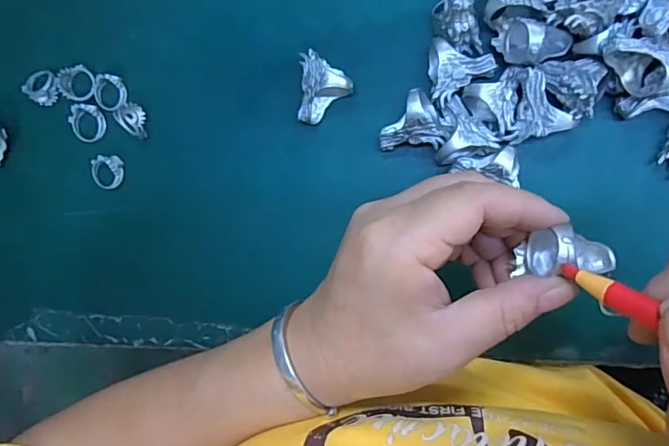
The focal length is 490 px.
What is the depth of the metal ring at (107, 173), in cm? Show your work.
Opposite edges: (107, 155), (107, 191)
True size ≈ 2.3 cm
Size in the image = 191 - 155 = 36 px
Distance = focal length × true size / size in the image = 490 × 2.3 / 36 = 31.3 cm
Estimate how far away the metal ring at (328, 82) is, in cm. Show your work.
Opposite edges: (311, 48), (311, 125)
True size ≈ 4.4 cm
Size in the image = 125 - 48 = 77 px
Distance = focal length × true size / size in the image = 490 × 4.4 / 77 = 28.0 cm
